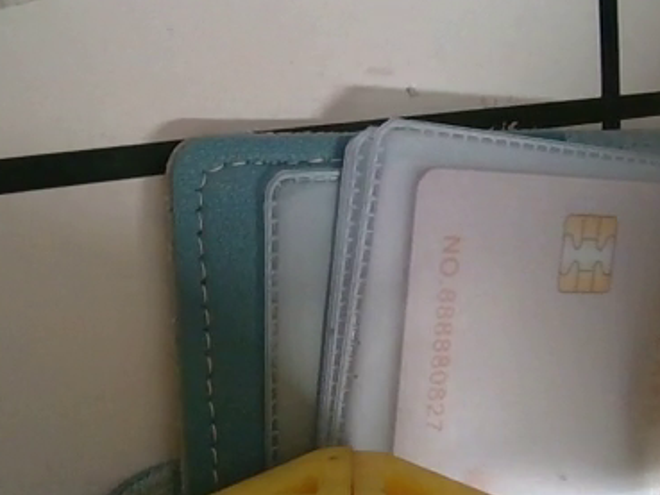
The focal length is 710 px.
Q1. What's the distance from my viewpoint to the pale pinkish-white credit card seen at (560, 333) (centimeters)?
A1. 9.9 cm

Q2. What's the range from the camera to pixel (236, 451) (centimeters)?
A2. 9.1 cm

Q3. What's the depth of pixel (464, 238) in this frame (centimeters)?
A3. 9.3 cm

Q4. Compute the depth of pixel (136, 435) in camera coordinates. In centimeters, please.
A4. 9.0 cm

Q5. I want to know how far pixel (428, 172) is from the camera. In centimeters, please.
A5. 9.0 cm

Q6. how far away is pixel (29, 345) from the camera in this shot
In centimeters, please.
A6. 8.3 cm

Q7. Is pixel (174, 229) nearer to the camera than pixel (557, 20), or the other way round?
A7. Pixel (174, 229)

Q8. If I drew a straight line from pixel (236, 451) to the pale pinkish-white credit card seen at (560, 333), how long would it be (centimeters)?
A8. 4.7 cm

